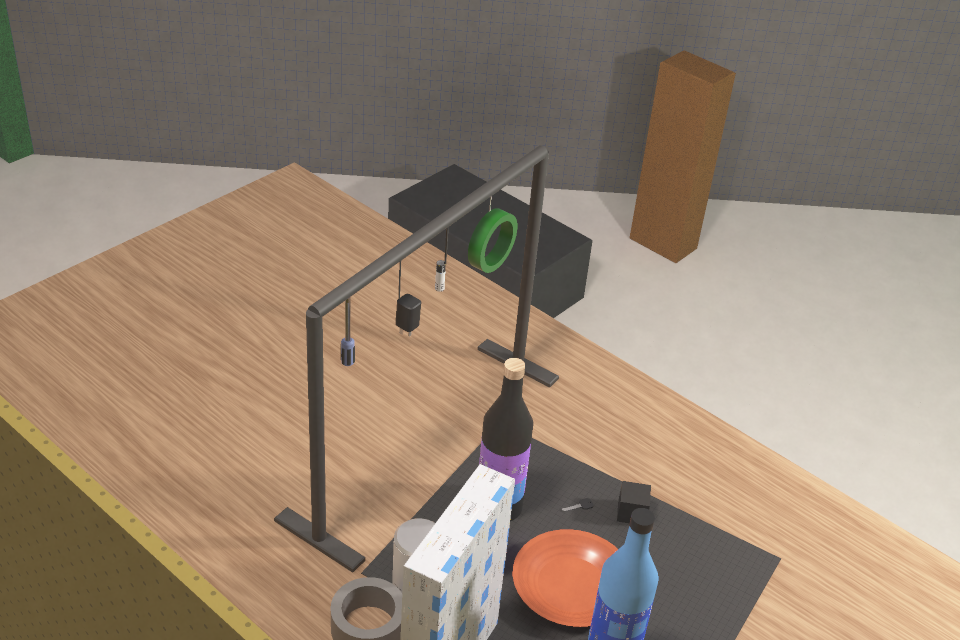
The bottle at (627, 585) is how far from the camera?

5.3 feet

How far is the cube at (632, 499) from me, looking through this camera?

6.4 feet

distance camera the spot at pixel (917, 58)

13.4 feet

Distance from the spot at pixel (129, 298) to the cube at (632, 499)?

3.4 feet

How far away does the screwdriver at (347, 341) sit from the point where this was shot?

5.6 feet

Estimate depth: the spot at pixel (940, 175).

14.4 feet

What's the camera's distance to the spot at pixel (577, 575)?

6.1 feet

